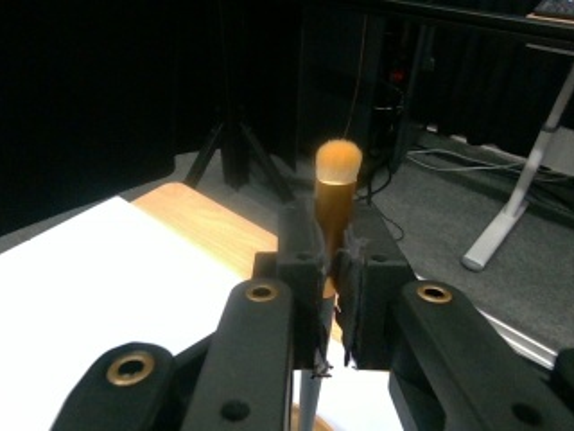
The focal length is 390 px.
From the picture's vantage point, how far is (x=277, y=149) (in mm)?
1691

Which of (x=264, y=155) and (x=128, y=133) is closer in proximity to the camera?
(x=128, y=133)

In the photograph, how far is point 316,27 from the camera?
1.401m

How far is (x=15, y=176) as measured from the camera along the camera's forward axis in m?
0.822

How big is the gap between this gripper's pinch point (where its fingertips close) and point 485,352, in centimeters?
6.0

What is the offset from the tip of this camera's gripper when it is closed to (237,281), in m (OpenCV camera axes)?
(-0.064, 0.067, 0.325)

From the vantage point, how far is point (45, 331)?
0.379m

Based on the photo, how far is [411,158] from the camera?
1.874 meters

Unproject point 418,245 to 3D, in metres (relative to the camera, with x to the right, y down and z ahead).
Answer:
(0.473, 0.106, 1.399)

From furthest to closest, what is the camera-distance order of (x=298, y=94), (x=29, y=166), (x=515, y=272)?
(x=298, y=94)
(x=515, y=272)
(x=29, y=166)

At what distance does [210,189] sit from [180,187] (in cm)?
105.8

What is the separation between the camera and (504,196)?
1.639 metres

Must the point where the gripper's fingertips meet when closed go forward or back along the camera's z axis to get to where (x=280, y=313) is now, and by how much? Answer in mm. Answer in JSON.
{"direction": "back", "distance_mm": 45}

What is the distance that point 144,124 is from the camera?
103.5cm

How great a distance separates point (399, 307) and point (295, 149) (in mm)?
1608

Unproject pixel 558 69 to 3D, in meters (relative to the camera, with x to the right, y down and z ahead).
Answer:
(1.135, -0.611, 1.616)

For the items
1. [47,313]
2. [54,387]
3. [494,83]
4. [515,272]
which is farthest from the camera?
[494,83]

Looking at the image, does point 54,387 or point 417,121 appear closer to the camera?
point 54,387

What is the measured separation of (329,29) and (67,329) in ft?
4.338

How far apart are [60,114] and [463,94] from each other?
177.3 centimetres

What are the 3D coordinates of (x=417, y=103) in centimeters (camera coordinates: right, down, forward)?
(55.4, -47.8, 165.8)

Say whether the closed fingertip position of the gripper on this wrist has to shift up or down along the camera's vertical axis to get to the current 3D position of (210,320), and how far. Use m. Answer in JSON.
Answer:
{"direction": "down", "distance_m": 0.100}

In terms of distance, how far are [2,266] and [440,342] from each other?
521mm

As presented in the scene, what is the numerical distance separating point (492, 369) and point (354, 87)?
1522mm

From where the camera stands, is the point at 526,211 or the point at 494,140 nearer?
the point at 526,211

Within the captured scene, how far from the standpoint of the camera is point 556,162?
134.1 cm

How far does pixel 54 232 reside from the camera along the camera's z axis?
0.492 meters
